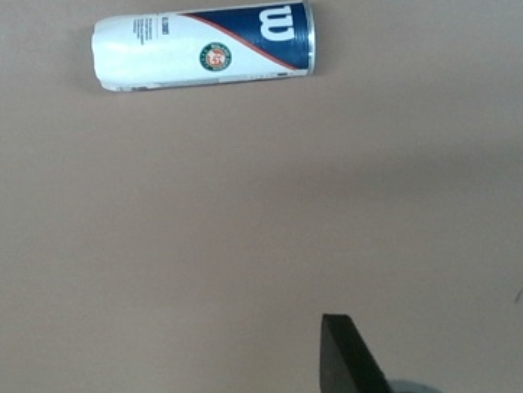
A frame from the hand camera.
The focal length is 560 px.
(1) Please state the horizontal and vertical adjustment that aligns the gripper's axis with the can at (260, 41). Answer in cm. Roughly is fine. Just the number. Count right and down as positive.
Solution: (7, -12)
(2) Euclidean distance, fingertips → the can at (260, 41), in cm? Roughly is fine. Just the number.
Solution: 40
